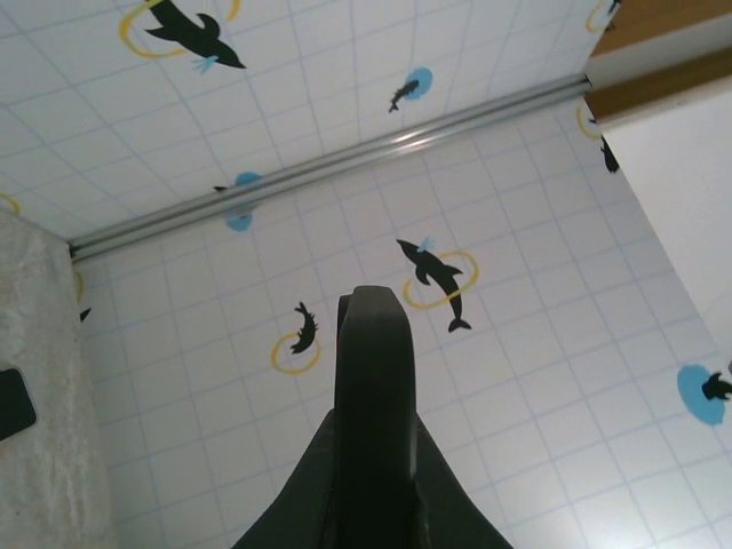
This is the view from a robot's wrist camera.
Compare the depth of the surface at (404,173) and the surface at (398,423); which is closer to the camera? the surface at (398,423)
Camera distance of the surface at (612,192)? around 0.783 metres
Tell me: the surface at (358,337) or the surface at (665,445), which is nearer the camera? the surface at (358,337)
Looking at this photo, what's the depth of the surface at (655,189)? around 1.314 metres
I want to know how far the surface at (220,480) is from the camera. around 0.682 metres
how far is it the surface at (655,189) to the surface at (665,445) around 0.911 metres
